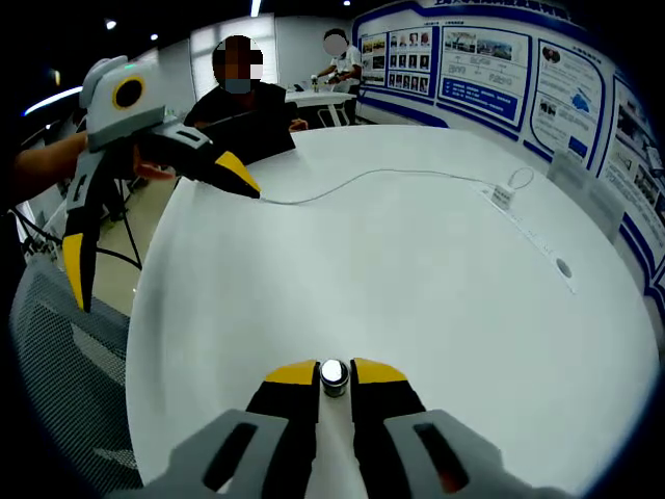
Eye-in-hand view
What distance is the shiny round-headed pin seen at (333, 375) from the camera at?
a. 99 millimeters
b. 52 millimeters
a
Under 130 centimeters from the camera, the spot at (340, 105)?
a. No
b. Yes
a
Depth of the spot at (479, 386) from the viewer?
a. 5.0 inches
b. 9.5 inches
a
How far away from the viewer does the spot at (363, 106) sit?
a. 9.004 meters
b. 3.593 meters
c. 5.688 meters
b
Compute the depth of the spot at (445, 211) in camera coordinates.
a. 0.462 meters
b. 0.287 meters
b
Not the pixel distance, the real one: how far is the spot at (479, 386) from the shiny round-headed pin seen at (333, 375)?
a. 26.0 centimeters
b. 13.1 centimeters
b
